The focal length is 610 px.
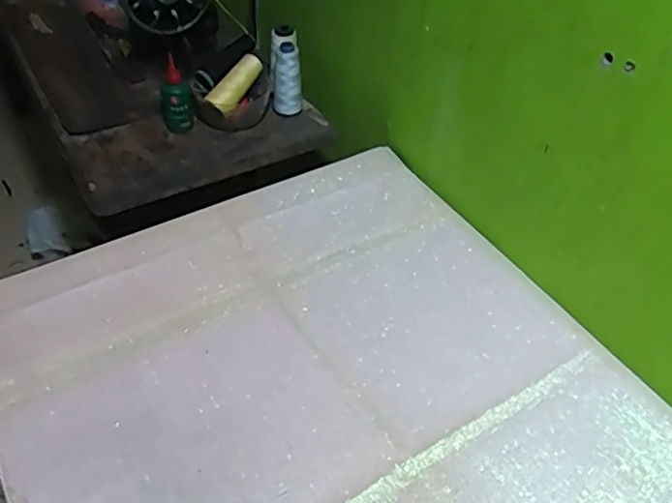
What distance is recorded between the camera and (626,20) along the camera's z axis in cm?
54.7

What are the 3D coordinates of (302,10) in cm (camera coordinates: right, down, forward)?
(-5.7, -41.1, 104.4)

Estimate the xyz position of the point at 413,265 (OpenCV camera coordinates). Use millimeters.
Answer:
(99, 18, 778)

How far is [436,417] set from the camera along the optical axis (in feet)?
2.054

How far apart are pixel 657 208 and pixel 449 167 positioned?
30.0 centimetres

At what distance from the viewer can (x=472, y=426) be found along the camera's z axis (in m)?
0.620

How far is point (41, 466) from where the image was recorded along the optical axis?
577 millimetres

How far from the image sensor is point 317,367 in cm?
66.8

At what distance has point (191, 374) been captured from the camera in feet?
2.140

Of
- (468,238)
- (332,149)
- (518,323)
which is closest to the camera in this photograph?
(518,323)

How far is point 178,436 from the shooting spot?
600mm

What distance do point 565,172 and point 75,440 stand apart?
1.885ft

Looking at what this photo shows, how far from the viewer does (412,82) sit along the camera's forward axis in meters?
0.864

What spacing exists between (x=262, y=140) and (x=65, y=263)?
1.163 feet

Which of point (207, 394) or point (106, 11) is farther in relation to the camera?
point (106, 11)

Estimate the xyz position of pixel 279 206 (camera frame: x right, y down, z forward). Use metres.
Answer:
(-0.077, -0.061, 0.838)

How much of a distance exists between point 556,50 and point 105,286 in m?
0.566

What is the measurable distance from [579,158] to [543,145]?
1.82 inches

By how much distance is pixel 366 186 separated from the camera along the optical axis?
870 millimetres

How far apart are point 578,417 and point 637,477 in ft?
0.247

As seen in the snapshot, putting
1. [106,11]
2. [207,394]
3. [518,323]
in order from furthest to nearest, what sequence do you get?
1. [106,11]
2. [518,323]
3. [207,394]

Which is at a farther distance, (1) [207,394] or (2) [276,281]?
(2) [276,281]

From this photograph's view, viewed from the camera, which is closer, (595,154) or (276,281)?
(595,154)
